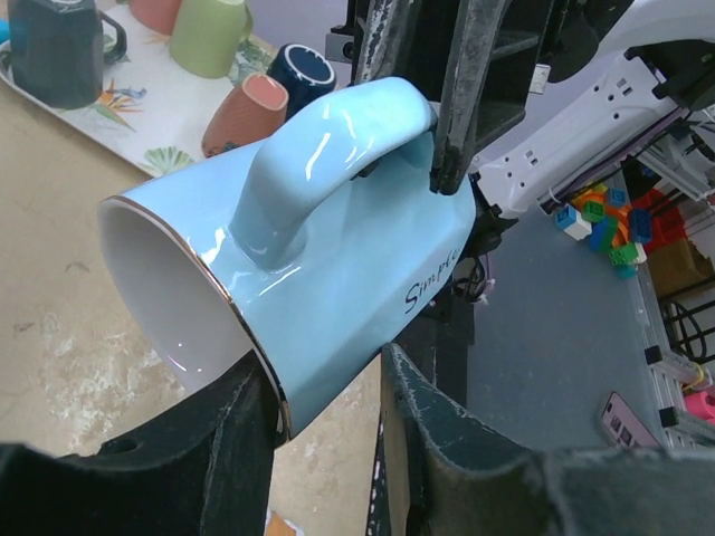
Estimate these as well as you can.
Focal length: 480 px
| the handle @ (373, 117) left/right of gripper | Right. |
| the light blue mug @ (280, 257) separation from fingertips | 5.3 cm. |
